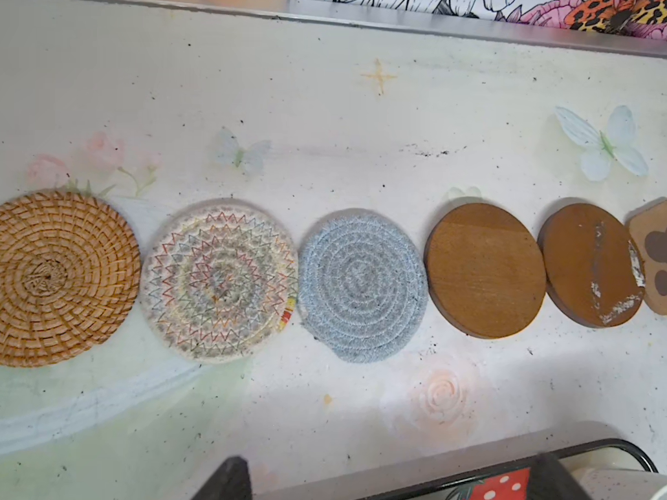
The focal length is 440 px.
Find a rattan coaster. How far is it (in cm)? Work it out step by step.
Location: (43, 269)
Edges: (11, 201), (70, 357)
Apparent span = √((70 − 11)² + (357 − 201)²) = 167 px
Actual span ≈ 10.6 cm
Distance from the camera = focal length × actual span / apparent span = 440 × 10.6 / 167 = 27.9 cm
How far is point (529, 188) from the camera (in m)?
0.420
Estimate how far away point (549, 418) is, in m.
0.353
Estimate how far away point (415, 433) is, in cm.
32.0
